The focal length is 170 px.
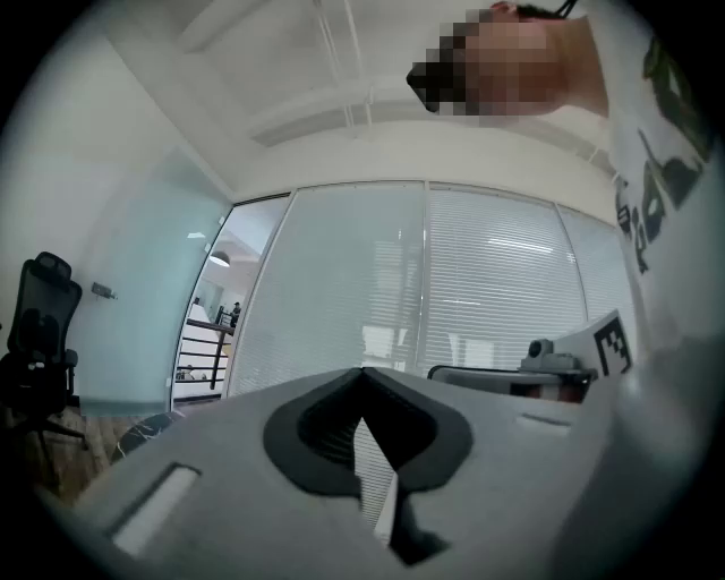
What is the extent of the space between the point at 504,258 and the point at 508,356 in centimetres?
54.9

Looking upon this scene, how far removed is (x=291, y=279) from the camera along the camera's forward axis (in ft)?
3.479

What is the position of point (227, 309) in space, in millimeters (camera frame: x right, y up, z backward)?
(-2975, -493, -3178)

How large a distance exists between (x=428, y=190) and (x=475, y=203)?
339mm

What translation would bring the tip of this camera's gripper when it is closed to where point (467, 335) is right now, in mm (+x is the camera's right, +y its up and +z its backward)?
(508, -186, -640)

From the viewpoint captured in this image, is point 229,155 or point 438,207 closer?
point 438,207

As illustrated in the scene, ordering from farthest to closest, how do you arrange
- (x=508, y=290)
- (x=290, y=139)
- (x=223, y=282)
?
(x=223, y=282) > (x=290, y=139) > (x=508, y=290)

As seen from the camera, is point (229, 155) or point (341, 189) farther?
point (229, 155)

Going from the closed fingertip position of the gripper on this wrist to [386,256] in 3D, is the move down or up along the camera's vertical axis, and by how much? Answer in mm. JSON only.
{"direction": "up", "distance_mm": 234}

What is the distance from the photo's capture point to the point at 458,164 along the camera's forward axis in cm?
111.4

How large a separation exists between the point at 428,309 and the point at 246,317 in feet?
3.764

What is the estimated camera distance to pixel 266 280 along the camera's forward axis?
110.2 centimetres

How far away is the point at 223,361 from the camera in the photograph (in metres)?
1.922

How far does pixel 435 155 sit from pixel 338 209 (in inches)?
38.54

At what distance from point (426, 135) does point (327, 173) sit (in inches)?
42.31

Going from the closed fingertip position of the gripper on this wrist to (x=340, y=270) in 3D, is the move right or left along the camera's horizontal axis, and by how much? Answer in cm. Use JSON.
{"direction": "left", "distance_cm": 14.0}

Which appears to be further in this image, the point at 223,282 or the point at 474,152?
the point at 223,282

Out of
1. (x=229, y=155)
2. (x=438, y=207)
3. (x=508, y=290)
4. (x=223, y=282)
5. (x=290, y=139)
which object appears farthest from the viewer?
(x=223, y=282)

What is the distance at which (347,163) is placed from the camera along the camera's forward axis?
1343 mm

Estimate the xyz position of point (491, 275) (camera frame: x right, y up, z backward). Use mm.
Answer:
(714, 65, -819)

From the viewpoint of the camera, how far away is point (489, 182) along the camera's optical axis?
3.299 ft

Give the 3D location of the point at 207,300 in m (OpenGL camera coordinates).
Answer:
(-3.402, -0.293, -3.008)

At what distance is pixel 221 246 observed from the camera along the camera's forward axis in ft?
9.867

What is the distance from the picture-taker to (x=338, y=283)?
985 millimetres

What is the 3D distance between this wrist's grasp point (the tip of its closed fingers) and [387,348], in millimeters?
756

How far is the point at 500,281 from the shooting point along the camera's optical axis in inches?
31.37

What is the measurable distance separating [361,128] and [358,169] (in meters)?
0.899
